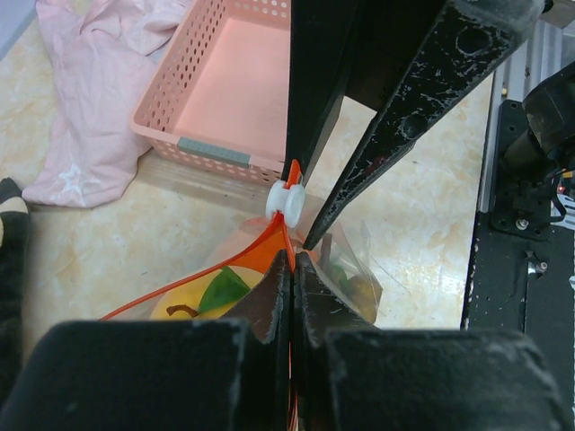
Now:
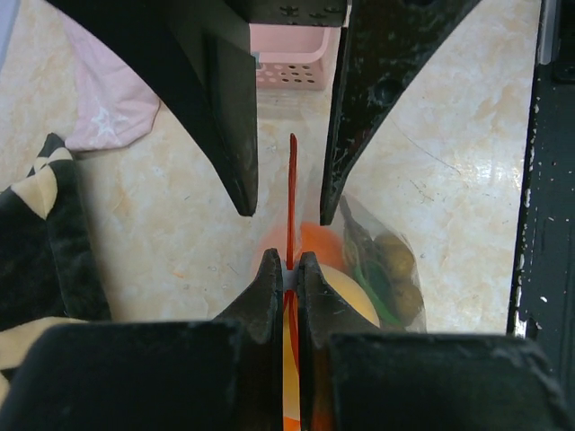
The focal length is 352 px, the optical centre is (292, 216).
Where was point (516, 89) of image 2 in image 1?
[461, 228]
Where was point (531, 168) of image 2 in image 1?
[470, 299]
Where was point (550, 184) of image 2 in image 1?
[484, 317]
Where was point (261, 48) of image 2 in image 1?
[247, 144]
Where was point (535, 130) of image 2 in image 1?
[474, 266]
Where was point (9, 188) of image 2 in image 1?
out of view
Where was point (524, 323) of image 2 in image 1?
out of view
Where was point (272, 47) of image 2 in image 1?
[258, 146]
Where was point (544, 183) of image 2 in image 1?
[480, 315]
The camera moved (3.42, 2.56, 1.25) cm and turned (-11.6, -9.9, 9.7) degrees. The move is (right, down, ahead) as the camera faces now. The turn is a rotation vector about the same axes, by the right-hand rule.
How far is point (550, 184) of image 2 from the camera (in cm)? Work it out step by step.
In image 1: (484, 317)
Lens distortion: small
Without the rotation = (484, 317) rotated by (11.6, 9.9, -9.7) degrees = (575, 209)
Parallax in x = 575 − 550 = 25 px
Pixels from centre = 575 − 292 = 283 px
Depth = (focal length × move right − pixels from centre × move ahead) / parallax = (352 × 3.42 − 283 × 1.25) / 25 = (1203.84 − 353.75) / 25 = 850.09 / 25 = 34.0 cm
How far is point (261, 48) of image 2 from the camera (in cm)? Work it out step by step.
In image 1: (247, 144)
Lens distortion: small
Without the rotation = (247, 144) rotated by (11.6, 9.9, -9.7) degrees = (289, 71)
Parallax in x = 289 − 261 = 28 px
Pixels from centre = 289 − 292 = -3 px
Depth = (focal length × move right − pixels from centre × move ahead) / parallax = (352 × 3.42 − (-3) × 1.25) / 28 = (1203.84 − (-3.75)) / 28 = 1207.59 / 28 = 43.1 cm
